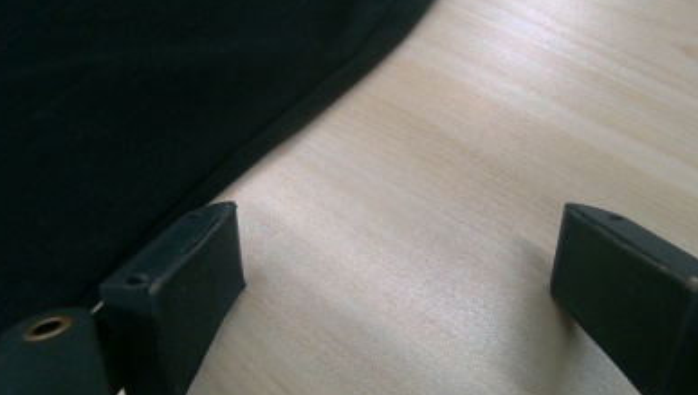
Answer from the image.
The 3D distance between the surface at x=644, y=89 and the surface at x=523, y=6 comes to 2.2in.
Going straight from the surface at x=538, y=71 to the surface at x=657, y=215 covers 2.5in.
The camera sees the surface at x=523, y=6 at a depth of 6.2in.
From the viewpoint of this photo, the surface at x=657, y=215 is 4.5in away.
